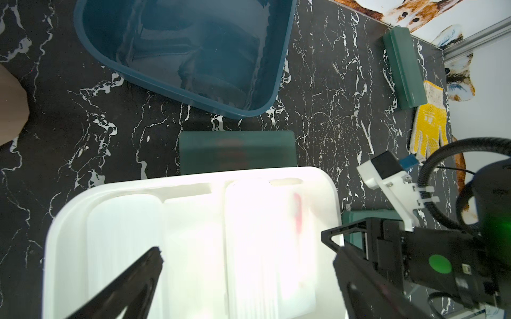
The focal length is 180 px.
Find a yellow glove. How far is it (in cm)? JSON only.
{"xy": [428, 133], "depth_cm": 48.5}
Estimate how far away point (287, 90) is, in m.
0.357
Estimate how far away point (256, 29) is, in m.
0.347
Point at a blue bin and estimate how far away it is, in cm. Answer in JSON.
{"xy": [203, 51], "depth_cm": 30.7}
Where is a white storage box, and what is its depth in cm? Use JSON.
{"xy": [235, 227], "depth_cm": 26.5}
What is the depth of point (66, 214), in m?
0.162
